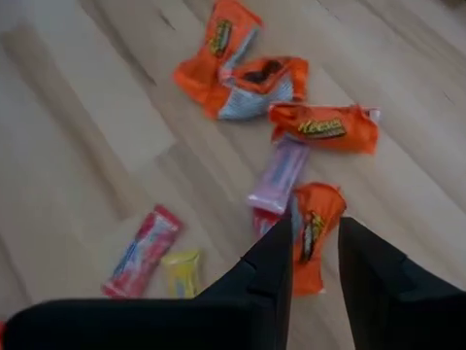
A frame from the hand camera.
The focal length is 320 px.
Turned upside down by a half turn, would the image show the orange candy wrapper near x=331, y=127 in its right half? no
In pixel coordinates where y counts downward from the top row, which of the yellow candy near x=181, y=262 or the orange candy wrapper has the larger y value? the yellow candy
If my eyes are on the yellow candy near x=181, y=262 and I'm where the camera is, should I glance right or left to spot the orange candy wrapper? right
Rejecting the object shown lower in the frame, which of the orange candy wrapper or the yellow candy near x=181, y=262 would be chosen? the orange candy wrapper
